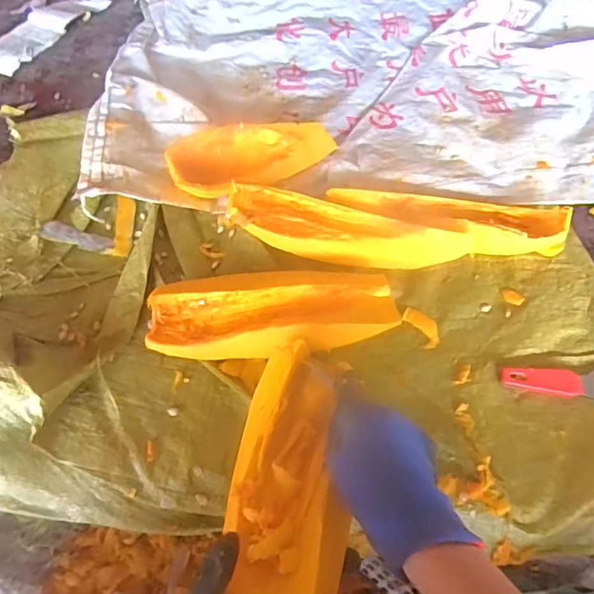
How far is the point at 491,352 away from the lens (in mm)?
562

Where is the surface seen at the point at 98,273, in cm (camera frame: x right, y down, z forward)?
(-23.6, -2.8, 59.3)

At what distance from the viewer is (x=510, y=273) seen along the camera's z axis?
61.7 centimetres

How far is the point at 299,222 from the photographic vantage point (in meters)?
0.610

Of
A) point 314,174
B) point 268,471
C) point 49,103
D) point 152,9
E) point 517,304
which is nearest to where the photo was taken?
point 268,471

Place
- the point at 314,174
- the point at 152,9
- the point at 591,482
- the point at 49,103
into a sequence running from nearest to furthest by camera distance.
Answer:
the point at 591,482 < the point at 314,174 < the point at 49,103 < the point at 152,9

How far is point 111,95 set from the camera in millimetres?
729

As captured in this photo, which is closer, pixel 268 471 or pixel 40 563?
pixel 268 471

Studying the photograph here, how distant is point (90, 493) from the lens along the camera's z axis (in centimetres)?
47.9

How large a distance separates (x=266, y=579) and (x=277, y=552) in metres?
0.020

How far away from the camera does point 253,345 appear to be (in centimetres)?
51.0

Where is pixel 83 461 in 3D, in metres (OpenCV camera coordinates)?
(-0.207, 0.160, 0.483)

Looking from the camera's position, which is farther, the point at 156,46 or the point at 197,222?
the point at 156,46

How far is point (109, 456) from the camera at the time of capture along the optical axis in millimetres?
486

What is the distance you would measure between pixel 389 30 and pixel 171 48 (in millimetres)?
381

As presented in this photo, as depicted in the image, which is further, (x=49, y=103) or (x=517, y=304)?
(x=49, y=103)

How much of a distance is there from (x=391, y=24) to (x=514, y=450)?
2.463 feet

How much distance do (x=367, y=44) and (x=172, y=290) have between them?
59.3 cm

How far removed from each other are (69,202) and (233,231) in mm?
217

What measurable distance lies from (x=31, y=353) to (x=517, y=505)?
0.510 m

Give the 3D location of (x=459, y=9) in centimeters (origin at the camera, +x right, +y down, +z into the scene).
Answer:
(29.1, -51.5, 89.6)

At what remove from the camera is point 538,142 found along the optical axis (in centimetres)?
73.7

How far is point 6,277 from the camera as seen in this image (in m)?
0.560
